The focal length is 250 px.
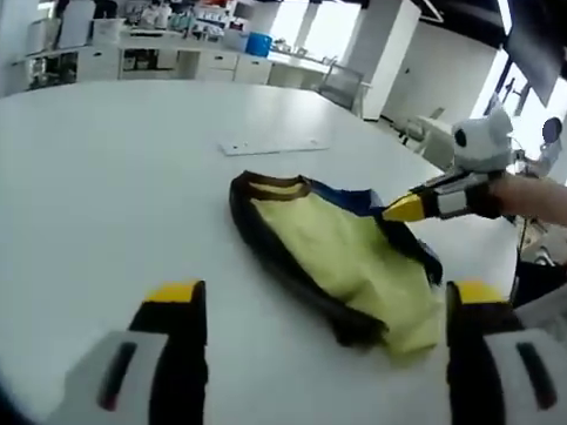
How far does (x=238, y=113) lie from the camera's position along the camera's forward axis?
66.7 centimetres

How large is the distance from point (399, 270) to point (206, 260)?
0.232 m

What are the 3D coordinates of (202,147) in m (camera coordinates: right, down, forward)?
(-0.167, -0.126, 0.473)

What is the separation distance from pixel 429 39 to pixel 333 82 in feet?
10.587

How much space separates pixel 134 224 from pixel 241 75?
7.752ft

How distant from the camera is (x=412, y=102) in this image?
4.345 m

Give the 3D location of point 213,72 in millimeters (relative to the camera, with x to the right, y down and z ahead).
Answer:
(-721, -1288, 2022)

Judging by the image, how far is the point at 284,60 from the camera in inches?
104.04

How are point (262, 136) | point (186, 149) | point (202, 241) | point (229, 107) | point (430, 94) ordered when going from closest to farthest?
point (202, 241)
point (186, 149)
point (262, 136)
point (229, 107)
point (430, 94)

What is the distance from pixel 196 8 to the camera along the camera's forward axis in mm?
4043

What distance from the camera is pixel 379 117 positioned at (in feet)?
15.498

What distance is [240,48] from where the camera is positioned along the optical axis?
2.324m

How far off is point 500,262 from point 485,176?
374 mm

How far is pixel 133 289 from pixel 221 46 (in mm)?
2787

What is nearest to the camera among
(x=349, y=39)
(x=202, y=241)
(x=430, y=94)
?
(x=202, y=241)

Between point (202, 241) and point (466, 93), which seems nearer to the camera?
point (202, 241)

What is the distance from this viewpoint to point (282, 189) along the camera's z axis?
0.418 meters

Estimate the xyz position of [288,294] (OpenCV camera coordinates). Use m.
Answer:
(0.003, 0.094, 0.276)

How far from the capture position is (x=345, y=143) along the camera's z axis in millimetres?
702

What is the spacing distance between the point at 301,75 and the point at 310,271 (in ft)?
10.553

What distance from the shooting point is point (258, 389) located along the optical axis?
184 mm

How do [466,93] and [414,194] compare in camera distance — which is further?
[466,93]

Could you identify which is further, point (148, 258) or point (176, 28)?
point (176, 28)
